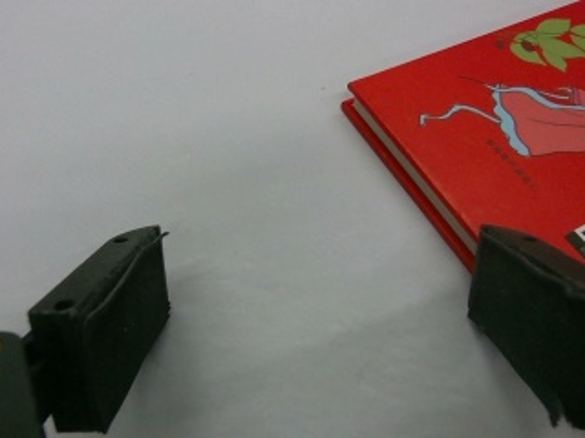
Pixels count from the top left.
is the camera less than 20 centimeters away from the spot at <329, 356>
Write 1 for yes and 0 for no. 1
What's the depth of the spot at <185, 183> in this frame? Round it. 12 centimeters
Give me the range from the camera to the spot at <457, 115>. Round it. 12 centimeters
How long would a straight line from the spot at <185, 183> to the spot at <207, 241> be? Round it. 2 centimeters
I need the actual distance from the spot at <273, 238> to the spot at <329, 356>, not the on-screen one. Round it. 4 centimeters
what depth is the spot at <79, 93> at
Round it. 14 centimeters
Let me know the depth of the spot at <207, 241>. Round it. 11 centimeters
